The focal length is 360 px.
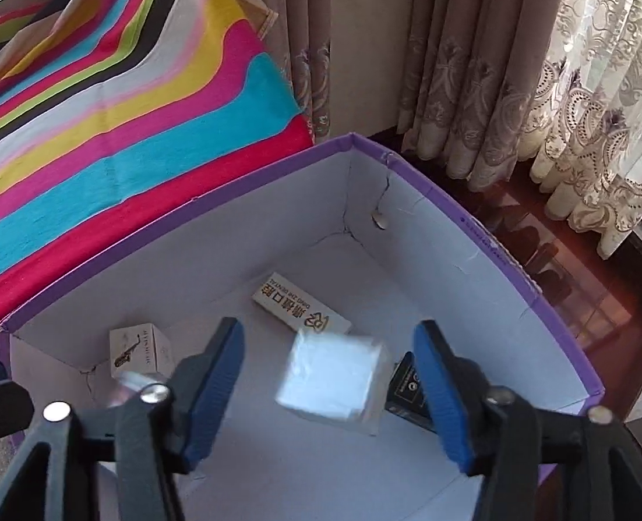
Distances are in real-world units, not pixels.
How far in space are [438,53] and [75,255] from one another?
32.00 inches

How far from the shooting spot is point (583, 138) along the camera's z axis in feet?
2.044

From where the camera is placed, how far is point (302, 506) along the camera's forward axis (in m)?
0.212

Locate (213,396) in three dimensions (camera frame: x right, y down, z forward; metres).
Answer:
(-0.028, 0.036, 0.087)

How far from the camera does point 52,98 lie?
12.52 inches

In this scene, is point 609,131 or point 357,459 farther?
point 609,131

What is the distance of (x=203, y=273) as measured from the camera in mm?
261

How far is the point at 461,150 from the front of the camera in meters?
0.849

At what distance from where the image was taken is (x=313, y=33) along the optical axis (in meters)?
0.578

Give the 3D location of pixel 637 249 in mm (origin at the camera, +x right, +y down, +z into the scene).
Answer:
(969, -10, 785)

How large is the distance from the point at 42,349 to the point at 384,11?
0.852 meters

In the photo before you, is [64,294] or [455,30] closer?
[64,294]

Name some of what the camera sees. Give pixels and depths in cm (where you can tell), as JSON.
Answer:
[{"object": "white cube box", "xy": [333, 380]}, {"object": "box floor", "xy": [324, 479], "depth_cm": 22.3}]

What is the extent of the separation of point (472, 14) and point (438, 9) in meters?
0.089

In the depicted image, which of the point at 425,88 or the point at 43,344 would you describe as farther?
the point at 425,88

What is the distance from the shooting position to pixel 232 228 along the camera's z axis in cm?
24.3

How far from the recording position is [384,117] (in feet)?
3.185

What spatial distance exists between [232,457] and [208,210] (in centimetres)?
17.7
